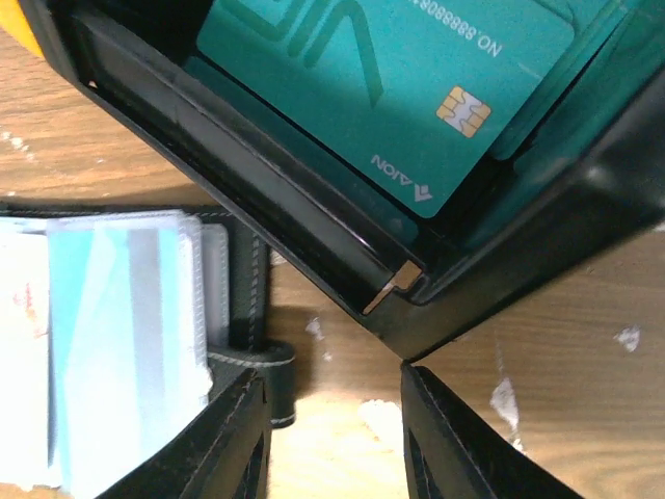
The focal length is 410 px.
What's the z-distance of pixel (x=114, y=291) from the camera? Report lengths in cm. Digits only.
12.5
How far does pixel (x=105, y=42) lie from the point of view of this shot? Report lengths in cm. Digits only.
9.2
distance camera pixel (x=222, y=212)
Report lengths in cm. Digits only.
12.9
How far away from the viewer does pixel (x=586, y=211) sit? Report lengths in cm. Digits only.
4.8
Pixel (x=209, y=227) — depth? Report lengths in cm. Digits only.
12.4
